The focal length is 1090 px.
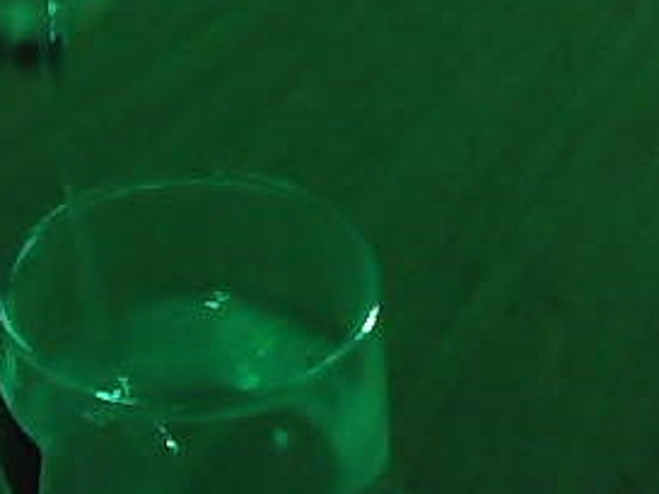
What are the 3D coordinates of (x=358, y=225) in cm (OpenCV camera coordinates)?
(1.5, -1.1, 55.5)

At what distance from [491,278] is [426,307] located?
0.04m

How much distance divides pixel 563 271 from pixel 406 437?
0.442ft

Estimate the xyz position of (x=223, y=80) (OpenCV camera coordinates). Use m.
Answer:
(-0.065, -0.102, 0.665)

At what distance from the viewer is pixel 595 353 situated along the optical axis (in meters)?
0.49

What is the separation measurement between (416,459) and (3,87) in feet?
1.18

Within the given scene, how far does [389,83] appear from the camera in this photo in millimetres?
668

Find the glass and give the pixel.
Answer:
(191,463)

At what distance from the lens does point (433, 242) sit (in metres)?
0.55

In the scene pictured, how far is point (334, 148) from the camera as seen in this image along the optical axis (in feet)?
2.00

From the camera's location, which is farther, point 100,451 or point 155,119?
point 155,119

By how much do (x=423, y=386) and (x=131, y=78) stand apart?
11.86 inches

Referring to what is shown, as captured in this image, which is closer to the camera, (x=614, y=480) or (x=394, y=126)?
(x=614, y=480)

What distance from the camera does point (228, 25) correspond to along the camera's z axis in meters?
0.72

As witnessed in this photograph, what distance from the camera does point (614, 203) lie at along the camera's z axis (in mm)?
577

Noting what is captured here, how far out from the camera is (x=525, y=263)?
535 mm

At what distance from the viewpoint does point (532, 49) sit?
707 millimetres
